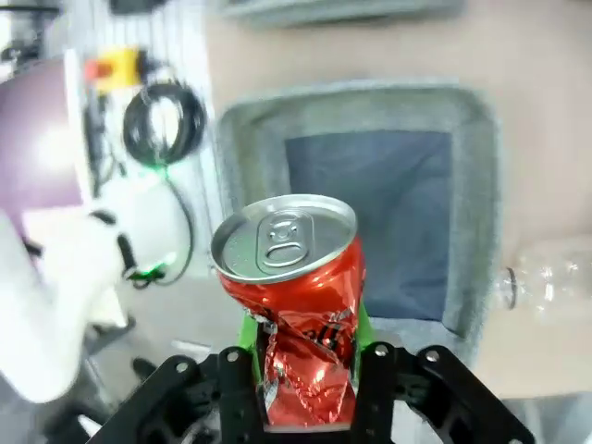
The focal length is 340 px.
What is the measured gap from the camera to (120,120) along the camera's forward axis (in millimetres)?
546

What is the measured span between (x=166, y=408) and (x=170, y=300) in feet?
5.661

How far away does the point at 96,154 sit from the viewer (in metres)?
0.589

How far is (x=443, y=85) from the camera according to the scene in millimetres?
194

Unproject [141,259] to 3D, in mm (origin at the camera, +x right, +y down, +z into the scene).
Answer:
(-237, 47, 479)

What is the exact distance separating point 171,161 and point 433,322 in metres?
0.454

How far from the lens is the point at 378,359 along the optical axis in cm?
9.8

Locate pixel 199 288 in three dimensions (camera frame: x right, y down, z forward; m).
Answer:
(-0.468, 0.285, 1.559)

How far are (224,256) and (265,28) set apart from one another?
266 mm

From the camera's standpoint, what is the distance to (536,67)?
9.10 inches

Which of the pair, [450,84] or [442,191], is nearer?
[450,84]

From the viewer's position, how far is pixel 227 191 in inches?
11.15

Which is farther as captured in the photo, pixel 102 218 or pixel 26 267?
pixel 102 218

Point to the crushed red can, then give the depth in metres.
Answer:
(304, 315), 0.115 metres

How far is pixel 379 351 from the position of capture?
0.101 m

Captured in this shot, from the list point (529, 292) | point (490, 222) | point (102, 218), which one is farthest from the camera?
point (102, 218)

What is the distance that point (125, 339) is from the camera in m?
1.985

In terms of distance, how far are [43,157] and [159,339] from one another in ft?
5.188
